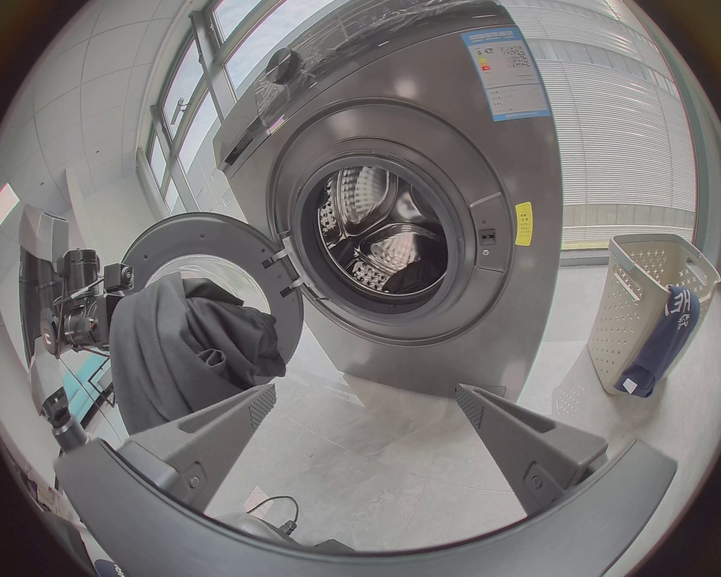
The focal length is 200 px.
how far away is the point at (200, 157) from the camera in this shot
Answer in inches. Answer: 54.7
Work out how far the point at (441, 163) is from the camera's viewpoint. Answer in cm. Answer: 20.2
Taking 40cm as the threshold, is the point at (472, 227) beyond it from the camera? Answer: No.
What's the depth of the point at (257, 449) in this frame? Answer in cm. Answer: 50.5
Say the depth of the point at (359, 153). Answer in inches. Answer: 9.2
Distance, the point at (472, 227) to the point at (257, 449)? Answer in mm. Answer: 866
